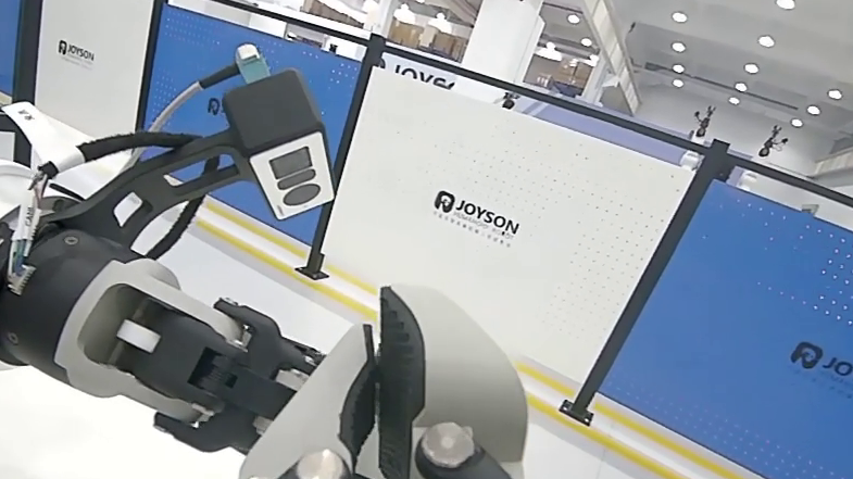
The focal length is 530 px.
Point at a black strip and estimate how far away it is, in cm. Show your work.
Pixel: (714, 166)
Edges: (572, 419), (725, 143)
Size in the image = sqrt((725 - 572)**2 + (419 - 143)**2) = 316 px
Actual size ~ 108.7 cm
Depth = focal length * actual size / size in the image = 530 * 108.7 / 316 = 182.3 cm
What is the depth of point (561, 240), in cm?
191.0
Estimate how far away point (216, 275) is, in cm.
218.7
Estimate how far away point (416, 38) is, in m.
5.854
